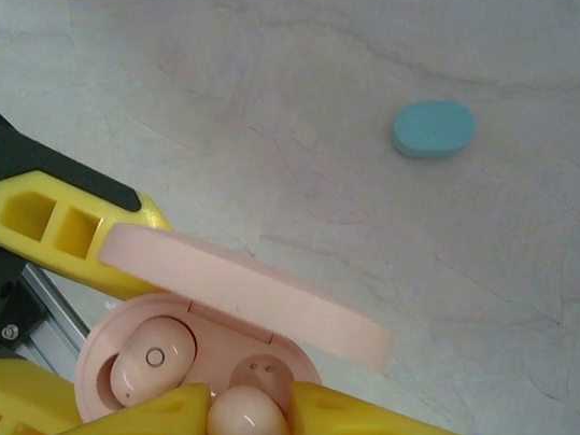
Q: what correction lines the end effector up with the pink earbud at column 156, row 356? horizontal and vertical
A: Left: 2.0 cm, then up: 1.1 cm
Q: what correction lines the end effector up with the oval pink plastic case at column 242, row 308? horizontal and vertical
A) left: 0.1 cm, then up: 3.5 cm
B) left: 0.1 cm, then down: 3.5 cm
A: A
